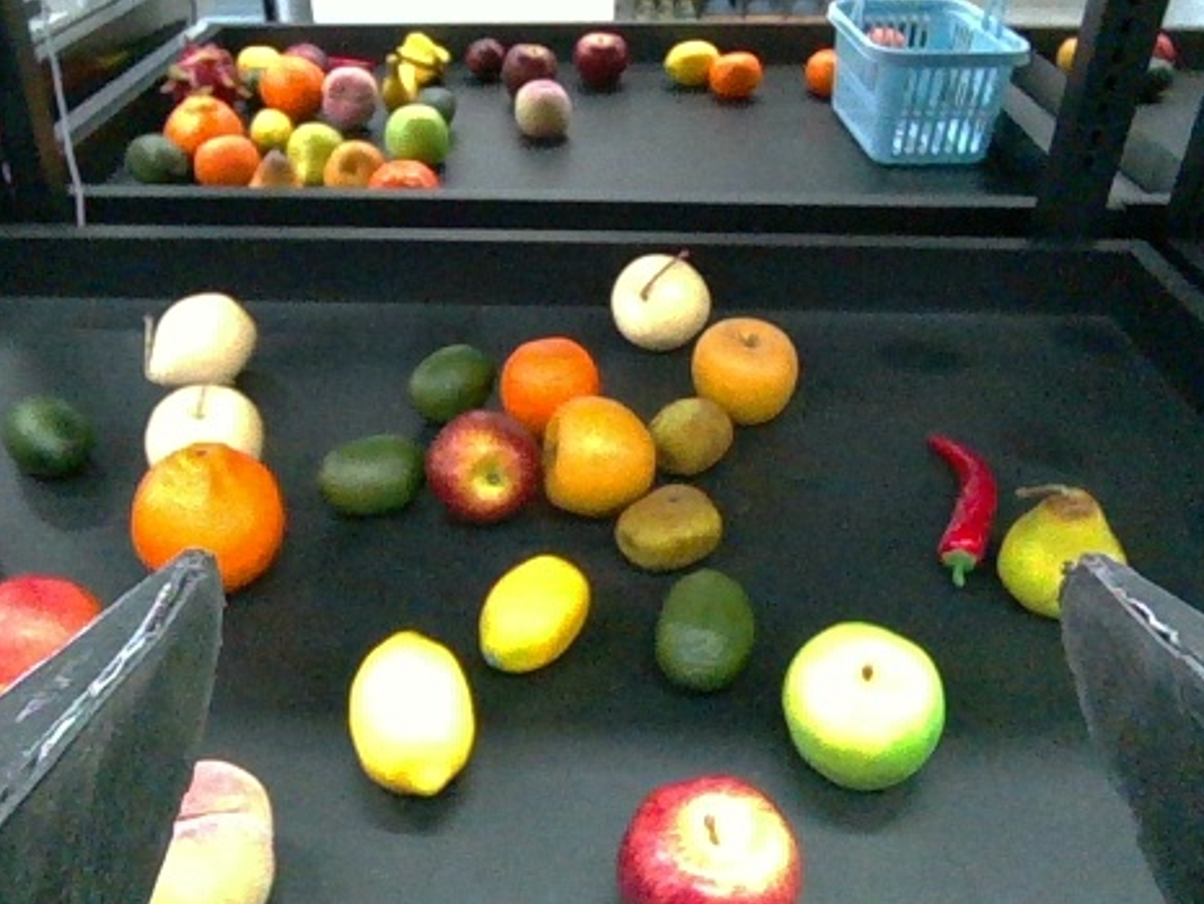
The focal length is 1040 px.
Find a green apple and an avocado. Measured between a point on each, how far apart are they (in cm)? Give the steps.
Green apple: at (860, 700), depth ≈ 54.0 cm
Avocado: at (705, 628), depth ≈ 60.0 cm
Difference across the image ≈ 7.7 cm
Depth difference = 60.0 - 54.0 = 6.0 cm
Distance = sqrt(difference across the image^2 + depth difference^2) = sqrt(7.7^2 + 6.0^2) = 9.8 cm
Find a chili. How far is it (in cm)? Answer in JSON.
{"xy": [964, 506], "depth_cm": 72.8}
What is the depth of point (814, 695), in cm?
55.0
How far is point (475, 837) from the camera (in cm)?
53.0
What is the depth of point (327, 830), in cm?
53.4
